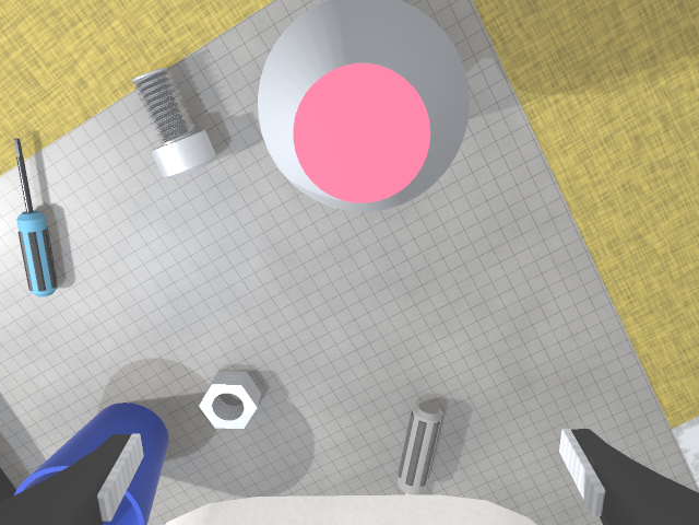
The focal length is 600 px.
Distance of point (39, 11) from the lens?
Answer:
approximately 32.0 cm
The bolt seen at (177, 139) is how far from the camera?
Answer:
approximately 31.5 cm
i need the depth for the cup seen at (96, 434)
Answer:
approximately 35.5 cm
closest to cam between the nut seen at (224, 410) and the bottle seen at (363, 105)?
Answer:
the bottle
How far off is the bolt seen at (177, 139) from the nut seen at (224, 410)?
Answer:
approximately 17.8 cm
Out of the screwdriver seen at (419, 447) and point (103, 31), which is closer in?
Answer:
point (103, 31)
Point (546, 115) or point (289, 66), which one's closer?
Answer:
point (289, 66)
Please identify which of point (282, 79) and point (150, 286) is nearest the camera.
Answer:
point (282, 79)
